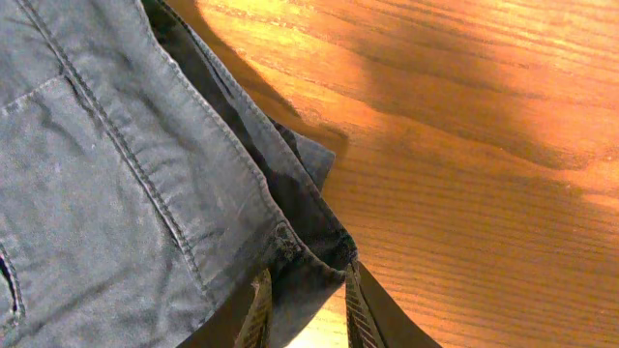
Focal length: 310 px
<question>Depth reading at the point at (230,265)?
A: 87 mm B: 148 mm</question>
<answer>B: 148 mm</answer>
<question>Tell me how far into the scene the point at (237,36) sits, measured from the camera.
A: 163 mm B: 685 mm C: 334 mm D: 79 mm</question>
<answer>A: 163 mm</answer>
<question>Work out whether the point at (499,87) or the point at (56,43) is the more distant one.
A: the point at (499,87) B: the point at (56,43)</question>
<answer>A: the point at (499,87)</answer>
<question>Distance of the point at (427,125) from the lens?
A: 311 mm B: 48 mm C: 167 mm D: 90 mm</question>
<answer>C: 167 mm</answer>
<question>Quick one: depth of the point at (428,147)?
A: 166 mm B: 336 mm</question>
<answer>A: 166 mm</answer>
